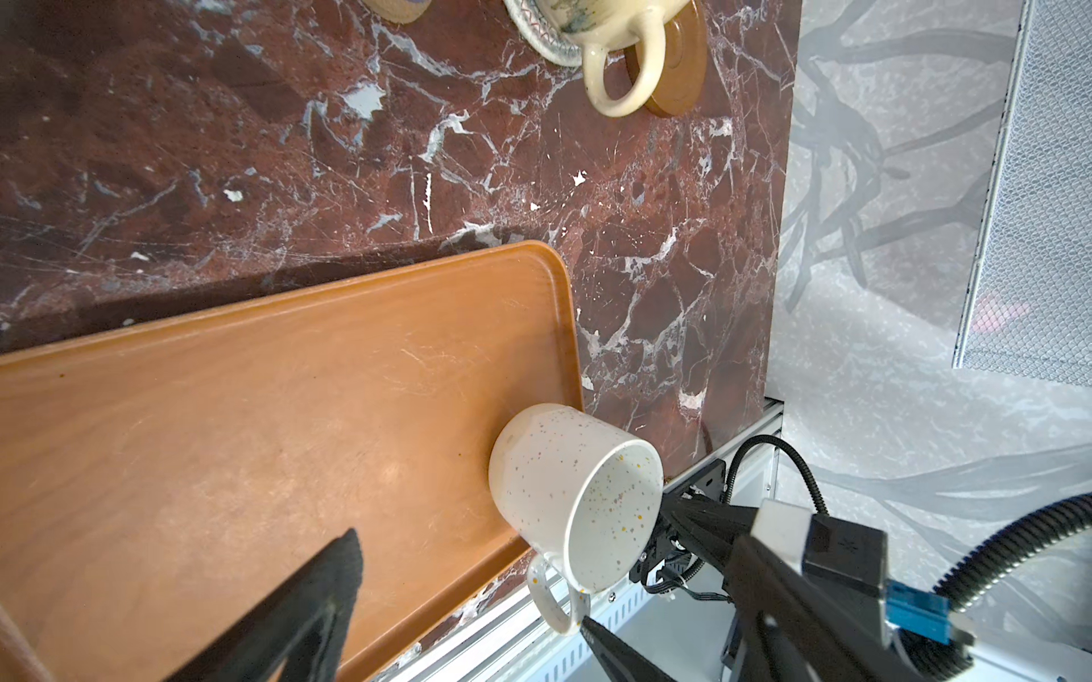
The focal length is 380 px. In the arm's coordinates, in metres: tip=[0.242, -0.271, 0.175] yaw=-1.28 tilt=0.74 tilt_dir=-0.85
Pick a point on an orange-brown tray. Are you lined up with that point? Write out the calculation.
Orange-brown tray: at (206, 439)
Spot straight below the gripper: (354, 394)
Gap right in the image: about -0.064 m
Gap up in the image: about -0.007 m
Image right, in the arm's axes = (cos(yaw), sin(yaw)) = (cos(-1.28), sin(-1.28)) = (0.287, -0.958)
Image up, in the arm's axes = (-sin(yaw), cos(yaw)) = (0.958, 0.287)
Move = gap right * image right + gap up * image up = -0.064 * (0.287, -0.958) + (-0.007) * (0.958, 0.287) = (-0.025, 0.059) m
Target = tip + move = (0.242, -0.271) + (-0.025, 0.059) = (0.217, -0.212) m
Distance to move = sqrt((-0.025)^2 + 0.059^2) = 0.064 m
Lined up (within 0.02 m)? 0.064 >= 0.02, so no
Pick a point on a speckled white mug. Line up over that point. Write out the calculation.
Speckled white mug: at (574, 474)
Spot straight below the gripper: (354, 394)
Gap right in the image: about 0.087 m
Gap up in the image: about -0.040 m
Image right, in the arm's axes = (cos(yaw), sin(yaw)) = (cos(-1.28), sin(-1.28)) = (0.287, -0.958)
Image up, in the arm's axes = (-sin(yaw), cos(yaw)) = (0.958, 0.287)
Move = gap right * image right + gap up * image up = 0.087 * (0.287, -0.958) + (-0.040) * (0.958, 0.287) = (-0.013, -0.095) m
Target = tip + move = (0.242, -0.271) + (-0.013, -0.095) = (0.229, -0.366) m
Distance to move = sqrt((-0.013)^2 + (-0.095)^2) = 0.096 m
Lined up before the move (within 0.02 m)? 0.096 >= 0.02, so no
